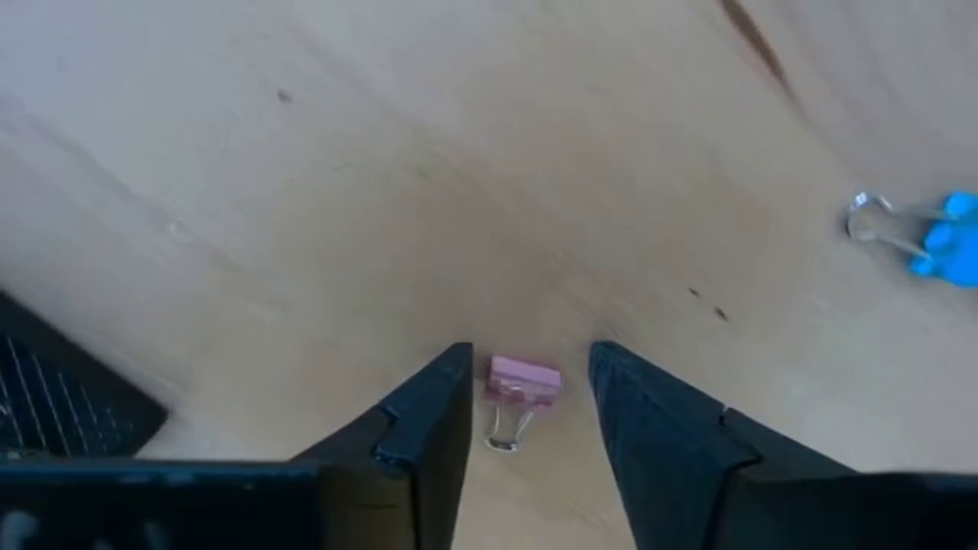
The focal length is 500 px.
To move the view from the small blue binder clip at pixel [945, 258] over to the small pink binder clip at pixel [524, 384], should the frame pan left or right?
Left.
If y increases upward from the bottom of the image, is the y of the small pink binder clip at pixel [524, 384] minus the y of the small blue binder clip at pixel [945, 258] positive or negative?
Negative.
Scanning the image from left to right, would you reach the small blue binder clip at pixel [945, 258] after or before the gripper?
After.
